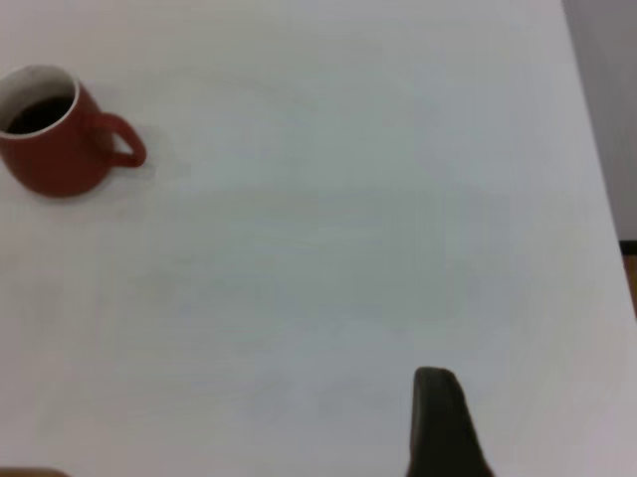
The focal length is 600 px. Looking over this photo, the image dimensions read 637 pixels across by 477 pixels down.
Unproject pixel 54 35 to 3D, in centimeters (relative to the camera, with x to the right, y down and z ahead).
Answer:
(-28.2, -22.8, 66.6)

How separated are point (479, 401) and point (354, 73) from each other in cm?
35.8

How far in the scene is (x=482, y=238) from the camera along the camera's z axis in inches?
21.64

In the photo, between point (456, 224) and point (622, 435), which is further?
point (456, 224)

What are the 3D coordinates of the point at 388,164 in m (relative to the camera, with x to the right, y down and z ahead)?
(0.073, -0.077, 0.588)

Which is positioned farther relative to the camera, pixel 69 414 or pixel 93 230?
pixel 93 230

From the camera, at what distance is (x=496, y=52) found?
0.658m

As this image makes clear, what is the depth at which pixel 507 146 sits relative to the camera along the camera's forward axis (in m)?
0.599

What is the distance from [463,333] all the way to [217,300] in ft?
0.687

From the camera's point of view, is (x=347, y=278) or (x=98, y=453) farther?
(x=347, y=278)

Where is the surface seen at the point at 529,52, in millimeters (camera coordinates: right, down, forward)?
(233, -207, 659)

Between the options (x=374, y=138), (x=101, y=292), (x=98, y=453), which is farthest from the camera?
(x=374, y=138)

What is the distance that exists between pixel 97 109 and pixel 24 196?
11.3 centimetres

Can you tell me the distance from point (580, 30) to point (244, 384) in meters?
0.632

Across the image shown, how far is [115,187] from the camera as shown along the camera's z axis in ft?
1.885

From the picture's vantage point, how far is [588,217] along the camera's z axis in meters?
0.561

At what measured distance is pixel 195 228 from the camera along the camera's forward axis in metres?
0.553

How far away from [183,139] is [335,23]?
0.224m

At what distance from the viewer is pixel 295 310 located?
0.515 meters

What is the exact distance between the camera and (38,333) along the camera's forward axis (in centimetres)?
50.5

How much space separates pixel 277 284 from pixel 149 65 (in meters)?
0.293

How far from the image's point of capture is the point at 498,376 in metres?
0.490

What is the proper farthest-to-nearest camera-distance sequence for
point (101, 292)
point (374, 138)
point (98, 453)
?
point (374, 138) → point (101, 292) → point (98, 453)
